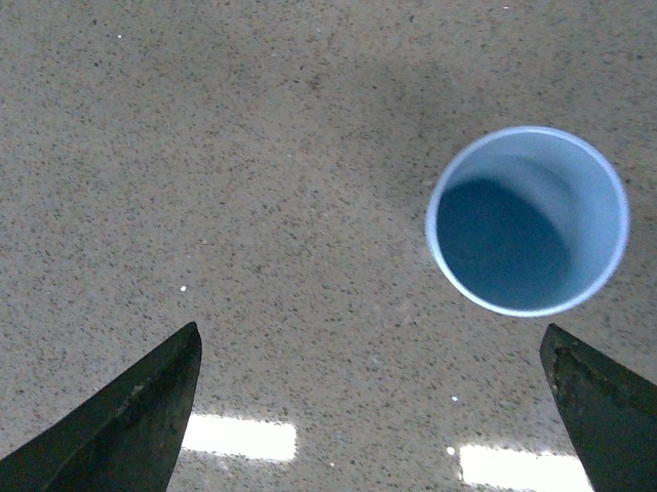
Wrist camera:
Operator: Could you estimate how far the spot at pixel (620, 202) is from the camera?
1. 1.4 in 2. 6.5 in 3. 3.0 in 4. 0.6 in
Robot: 2
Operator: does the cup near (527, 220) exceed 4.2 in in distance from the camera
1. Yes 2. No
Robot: 1
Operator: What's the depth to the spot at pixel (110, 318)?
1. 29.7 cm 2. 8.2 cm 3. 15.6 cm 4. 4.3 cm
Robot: 1
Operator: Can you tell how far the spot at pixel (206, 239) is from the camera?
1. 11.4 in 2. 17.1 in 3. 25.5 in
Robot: 1
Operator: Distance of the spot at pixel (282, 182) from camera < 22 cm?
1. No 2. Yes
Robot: 1
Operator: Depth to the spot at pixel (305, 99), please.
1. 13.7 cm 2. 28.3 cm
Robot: 2
